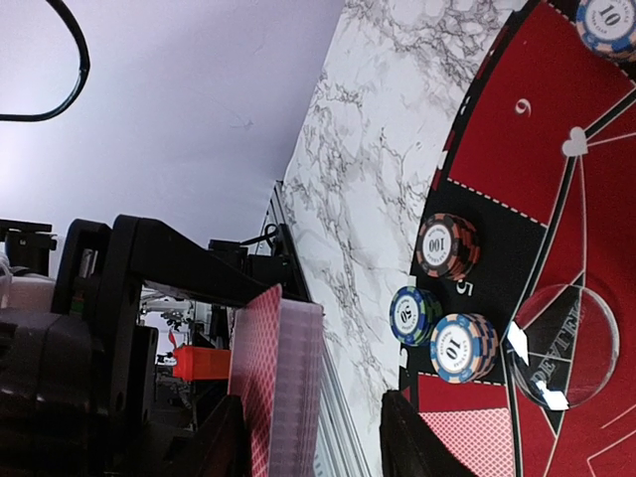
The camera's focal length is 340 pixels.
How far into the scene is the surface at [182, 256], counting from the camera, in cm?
Maybe 11.3 centimetres.
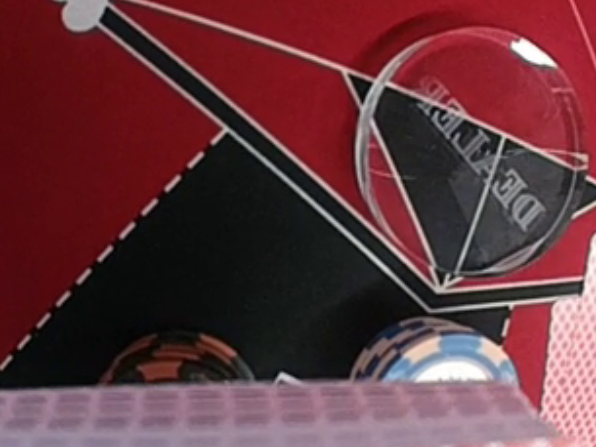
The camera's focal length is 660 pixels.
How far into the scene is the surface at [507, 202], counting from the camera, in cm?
Maybe 16.0 centimetres.
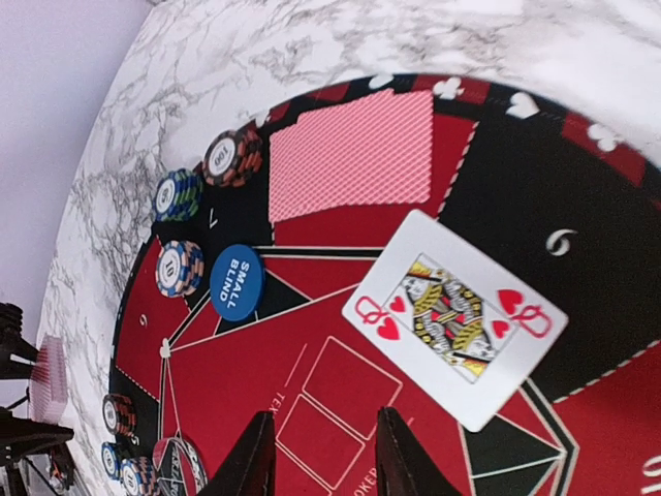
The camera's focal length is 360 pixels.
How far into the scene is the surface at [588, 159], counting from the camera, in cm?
Maybe 12.3 centimetres.
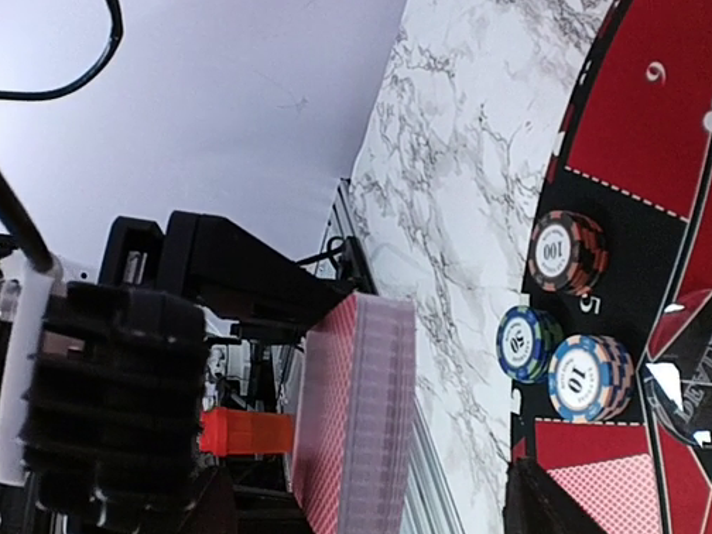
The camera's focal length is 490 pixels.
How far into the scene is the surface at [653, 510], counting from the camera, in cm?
Maybe 16.4 centimetres.
